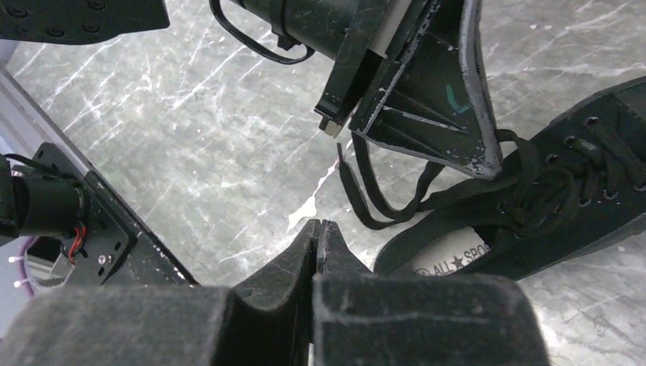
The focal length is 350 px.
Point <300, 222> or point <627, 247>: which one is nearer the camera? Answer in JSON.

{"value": "point <627, 247>"}

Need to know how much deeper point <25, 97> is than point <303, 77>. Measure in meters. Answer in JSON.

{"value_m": 0.151}

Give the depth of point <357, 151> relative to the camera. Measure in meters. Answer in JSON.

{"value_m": 0.313}

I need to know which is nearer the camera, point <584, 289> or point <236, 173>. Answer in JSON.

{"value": "point <584, 289>"}

